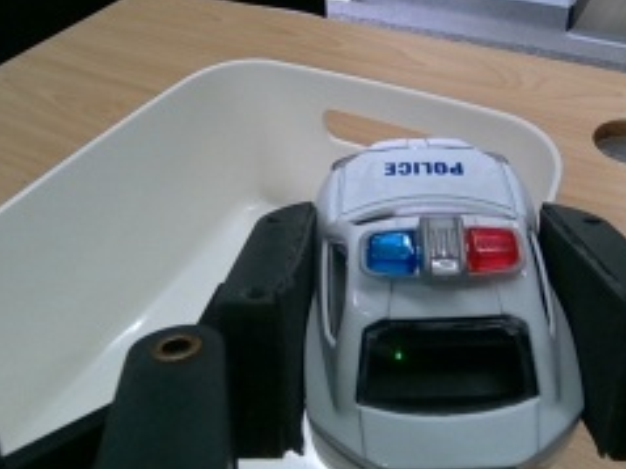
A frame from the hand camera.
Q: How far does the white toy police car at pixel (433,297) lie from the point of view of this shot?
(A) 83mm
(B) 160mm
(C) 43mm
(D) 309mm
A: (A) 83mm
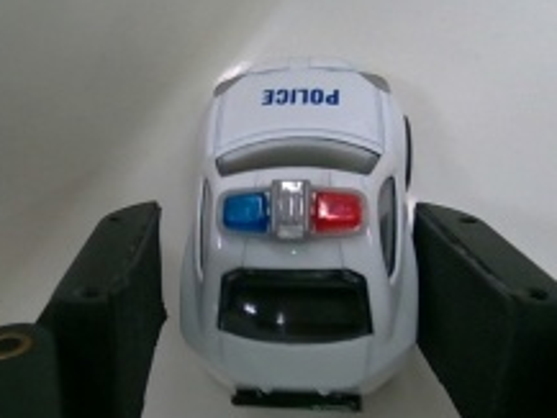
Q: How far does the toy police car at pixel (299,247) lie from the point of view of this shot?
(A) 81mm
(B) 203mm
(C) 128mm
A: (A) 81mm
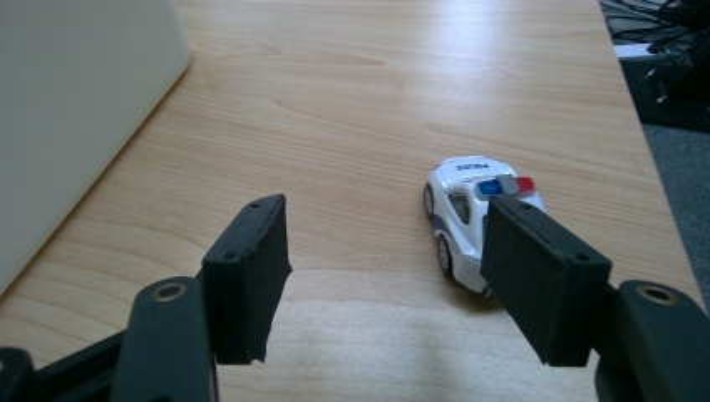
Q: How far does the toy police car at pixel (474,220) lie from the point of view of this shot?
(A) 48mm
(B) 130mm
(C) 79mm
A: (B) 130mm
